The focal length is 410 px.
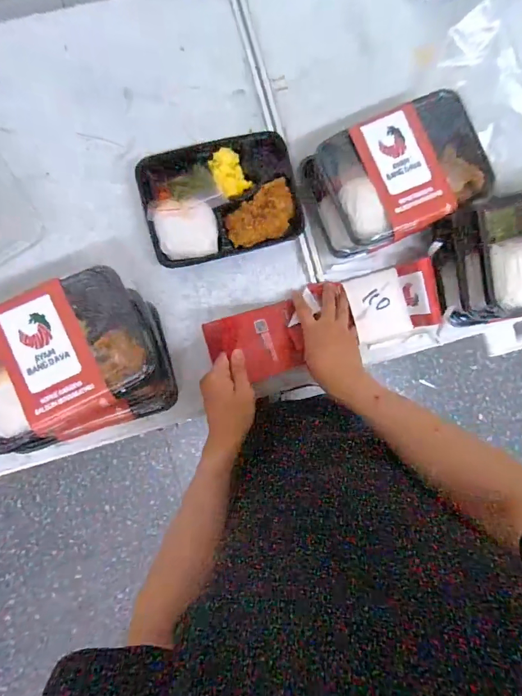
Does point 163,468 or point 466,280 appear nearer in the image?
point 466,280

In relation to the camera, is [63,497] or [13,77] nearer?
[13,77]

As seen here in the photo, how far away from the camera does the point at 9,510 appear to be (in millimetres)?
1429

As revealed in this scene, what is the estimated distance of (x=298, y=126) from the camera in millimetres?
674

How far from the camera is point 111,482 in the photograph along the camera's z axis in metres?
1.473

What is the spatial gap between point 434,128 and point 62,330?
58.8cm

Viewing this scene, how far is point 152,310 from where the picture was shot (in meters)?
0.592

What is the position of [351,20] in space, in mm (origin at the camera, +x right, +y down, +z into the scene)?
(146, -528, 661)

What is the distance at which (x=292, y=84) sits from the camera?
2.179 ft

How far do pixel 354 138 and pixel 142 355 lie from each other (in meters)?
0.424

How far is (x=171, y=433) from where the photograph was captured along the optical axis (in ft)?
4.885

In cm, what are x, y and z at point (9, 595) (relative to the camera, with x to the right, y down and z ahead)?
(-88.5, 87.3, 144.5)

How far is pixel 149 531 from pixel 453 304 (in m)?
1.318

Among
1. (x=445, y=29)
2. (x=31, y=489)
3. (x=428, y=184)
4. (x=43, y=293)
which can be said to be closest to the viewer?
(x=43, y=293)

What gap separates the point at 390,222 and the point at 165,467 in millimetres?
1223

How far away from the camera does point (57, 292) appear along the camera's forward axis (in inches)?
20.26

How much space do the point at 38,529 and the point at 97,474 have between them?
282mm

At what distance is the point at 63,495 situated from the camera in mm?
1465

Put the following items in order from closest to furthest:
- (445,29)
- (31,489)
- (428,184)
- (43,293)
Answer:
(43,293), (428,184), (445,29), (31,489)

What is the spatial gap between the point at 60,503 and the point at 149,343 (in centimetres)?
121.0

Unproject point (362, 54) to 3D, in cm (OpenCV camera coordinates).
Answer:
(16.5, -47.8, 66.8)

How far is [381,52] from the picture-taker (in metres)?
0.667

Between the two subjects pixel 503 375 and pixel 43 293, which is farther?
pixel 503 375
